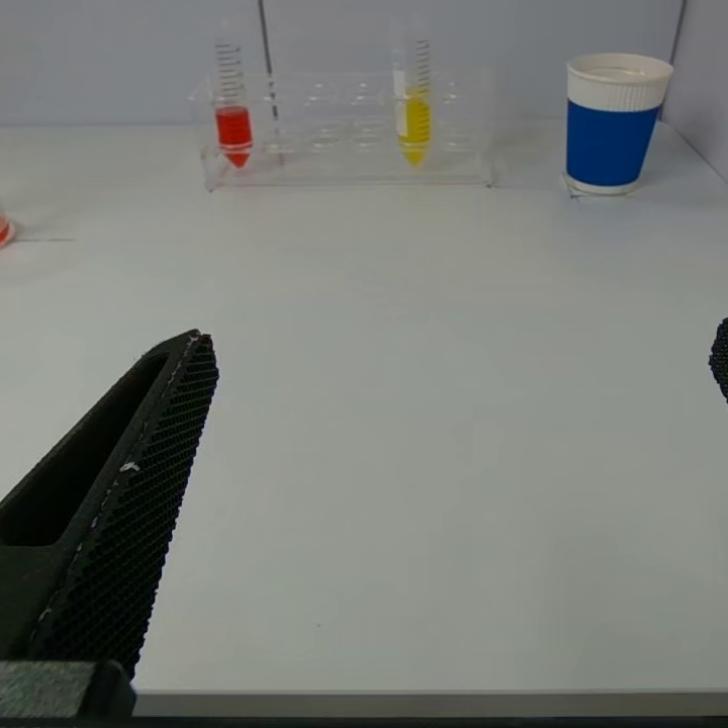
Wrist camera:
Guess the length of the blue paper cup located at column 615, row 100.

10.9 centimetres.

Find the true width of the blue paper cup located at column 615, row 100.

6.3 centimetres.

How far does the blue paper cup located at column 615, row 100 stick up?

9.0 centimetres.

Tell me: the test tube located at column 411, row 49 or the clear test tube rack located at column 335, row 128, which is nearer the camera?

The test tube.

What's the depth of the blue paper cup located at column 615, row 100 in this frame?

47.2 centimetres.

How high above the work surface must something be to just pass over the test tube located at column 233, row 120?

10.5 centimetres.

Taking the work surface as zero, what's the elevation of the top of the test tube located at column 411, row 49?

11.0 centimetres.

